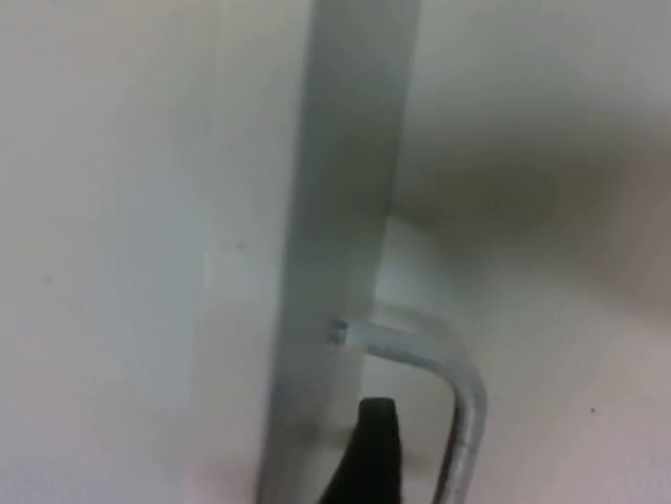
Comparing how far point <587, 468> and point <179, 384> are from the camera, the nearer is point <587, 468>.
In the real scene, point <373, 263> and point <603, 23> are separated by 0.069 m, point to point.
Point <38, 318> lies at a distance from point <179, 384> of about 0.054 m.
The estimated depth of point <649, 487> from the camera is 0.141 m.
Measured point to point, point <632, 253> and point <587, 468> are 0.050 m apart.
Point <38, 318> appears at a camera distance of 0.201 m.
The depth of point <603, 23> is 0.128 m.
The distance from the camera to point <373, 263> is 0.152 m.
